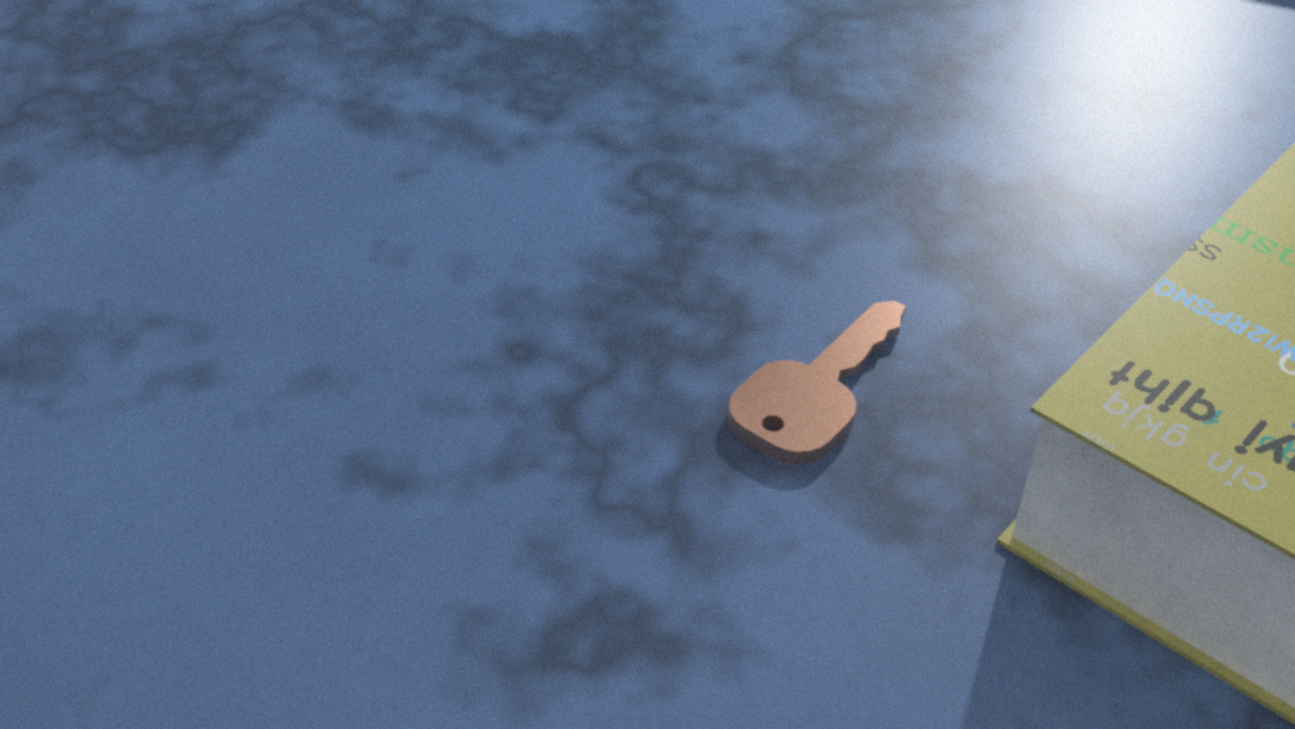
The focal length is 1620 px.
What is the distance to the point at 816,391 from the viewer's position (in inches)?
11.37

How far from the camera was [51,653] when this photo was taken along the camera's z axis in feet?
0.823

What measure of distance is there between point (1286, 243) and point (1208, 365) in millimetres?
36

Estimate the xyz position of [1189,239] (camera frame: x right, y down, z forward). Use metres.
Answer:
(0.109, -0.025, 0.326)

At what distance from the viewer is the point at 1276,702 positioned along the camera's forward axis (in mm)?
246

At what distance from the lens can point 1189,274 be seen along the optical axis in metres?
0.269

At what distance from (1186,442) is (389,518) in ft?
0.420

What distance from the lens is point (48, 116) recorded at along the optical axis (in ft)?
1.152

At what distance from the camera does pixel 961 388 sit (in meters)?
0.295

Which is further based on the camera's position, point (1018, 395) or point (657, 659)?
point (1018, 395)

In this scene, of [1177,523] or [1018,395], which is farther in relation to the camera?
[1018,395]

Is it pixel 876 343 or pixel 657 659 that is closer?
pixel 657 659

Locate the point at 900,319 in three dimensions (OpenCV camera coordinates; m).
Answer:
(0.048, -0.008, 0.305)

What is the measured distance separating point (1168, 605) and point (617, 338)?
10.9 centimetres

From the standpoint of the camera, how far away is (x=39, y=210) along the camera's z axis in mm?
328

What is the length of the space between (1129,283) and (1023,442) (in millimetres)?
51

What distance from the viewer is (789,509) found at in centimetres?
27.4
